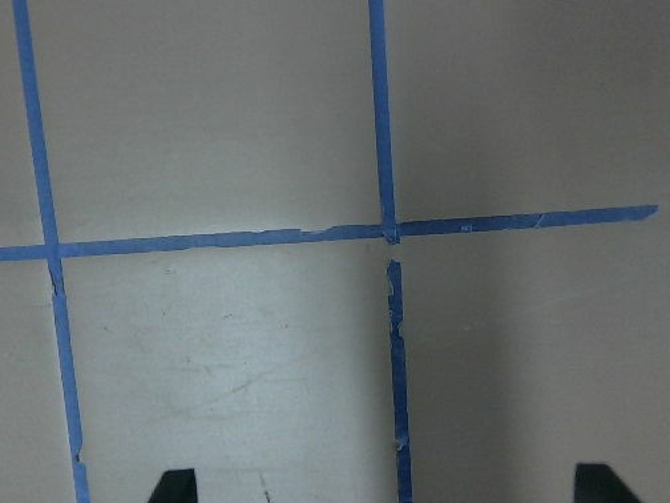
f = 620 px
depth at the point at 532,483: 18.1 inches
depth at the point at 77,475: 18.1 inches
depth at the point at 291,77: 16.7 inches
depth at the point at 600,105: 16.7 inches
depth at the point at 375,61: 16.6 inches
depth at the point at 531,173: 17.0 inches
